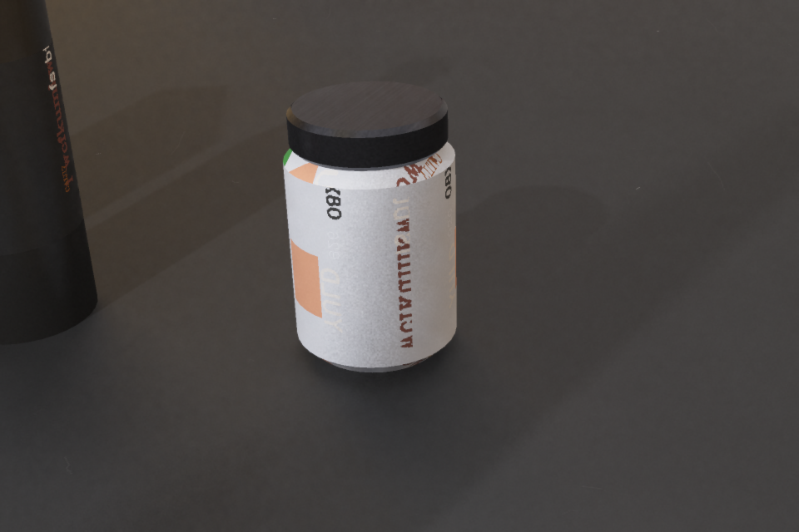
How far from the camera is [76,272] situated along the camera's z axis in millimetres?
457

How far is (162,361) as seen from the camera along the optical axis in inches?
17.13

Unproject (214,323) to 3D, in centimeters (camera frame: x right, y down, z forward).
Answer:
(-7.7, 2.4, 46.0)

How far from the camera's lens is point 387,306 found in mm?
403

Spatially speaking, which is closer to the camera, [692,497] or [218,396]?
[692,497]

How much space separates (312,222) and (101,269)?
15.5 cm

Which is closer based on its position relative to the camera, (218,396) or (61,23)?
(218,396)

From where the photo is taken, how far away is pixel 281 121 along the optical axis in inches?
26.82

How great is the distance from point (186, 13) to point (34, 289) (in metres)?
0.54

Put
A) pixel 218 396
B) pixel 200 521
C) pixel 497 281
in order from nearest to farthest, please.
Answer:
pixel 200 521 → pixel 218 396 → pixel 497 281

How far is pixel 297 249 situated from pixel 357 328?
0.04 metres

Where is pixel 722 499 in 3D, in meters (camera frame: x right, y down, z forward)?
(0.102, 0.074, 0.351)

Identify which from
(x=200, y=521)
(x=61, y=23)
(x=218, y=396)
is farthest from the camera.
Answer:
(x=61, y=23)

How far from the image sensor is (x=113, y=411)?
40.5cm

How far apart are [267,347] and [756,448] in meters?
0.19

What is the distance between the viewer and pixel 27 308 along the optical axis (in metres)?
0.45

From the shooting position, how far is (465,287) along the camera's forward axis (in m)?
0.48

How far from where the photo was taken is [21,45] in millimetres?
408

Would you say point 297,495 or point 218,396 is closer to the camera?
point 297,495

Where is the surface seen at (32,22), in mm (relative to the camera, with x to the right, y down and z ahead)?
(-136, -90, 411)

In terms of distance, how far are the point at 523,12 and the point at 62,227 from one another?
1.791 feet

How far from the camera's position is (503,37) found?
0.83m

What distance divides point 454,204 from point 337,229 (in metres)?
0.05
